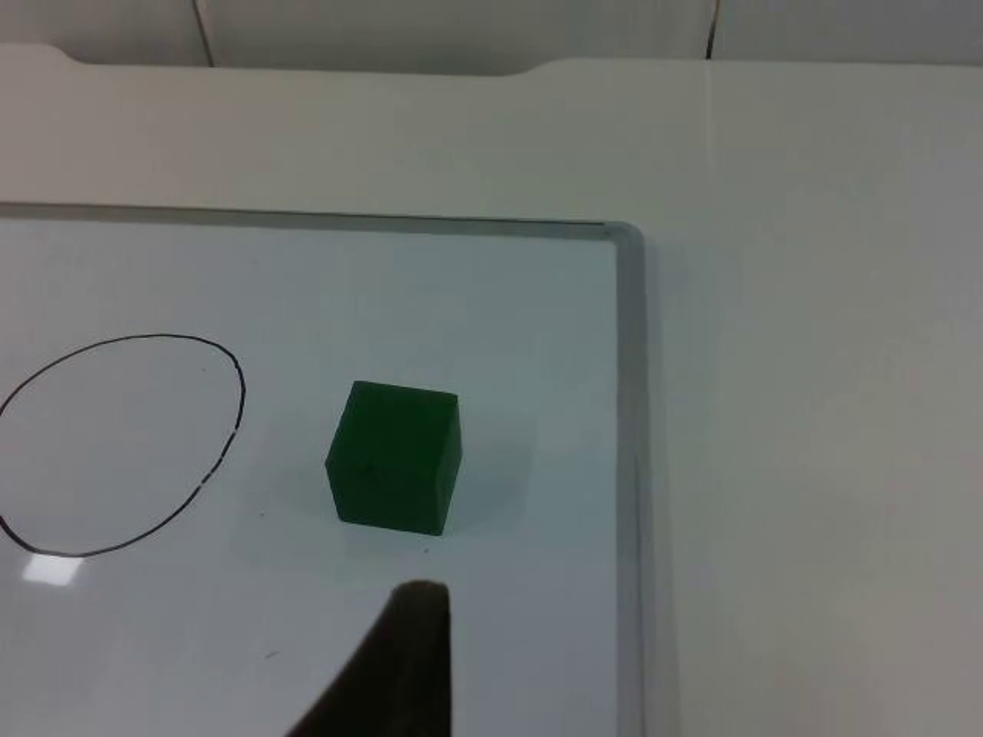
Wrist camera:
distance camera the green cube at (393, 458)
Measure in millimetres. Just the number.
398
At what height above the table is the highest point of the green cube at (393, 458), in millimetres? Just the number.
53
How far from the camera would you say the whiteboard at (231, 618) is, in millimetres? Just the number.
407
